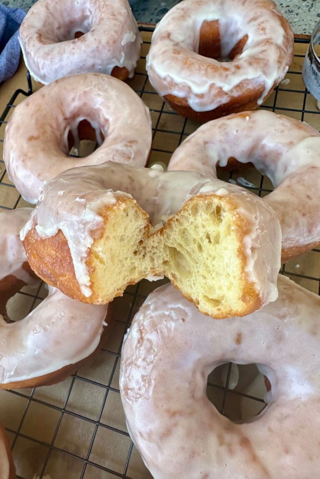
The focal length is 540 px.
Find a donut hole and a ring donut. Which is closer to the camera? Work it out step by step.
Donut hole: pixel (238, 391), depth ≈ 24.2 cm
Ring donut: pixel (155, 236), depth ≈ 19.6 cm
Compare the depths: 19.6 < 24.2
Closer to the camera: ring donut
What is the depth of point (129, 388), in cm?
21.7
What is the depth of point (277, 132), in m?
0.25
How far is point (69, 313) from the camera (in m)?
0.23
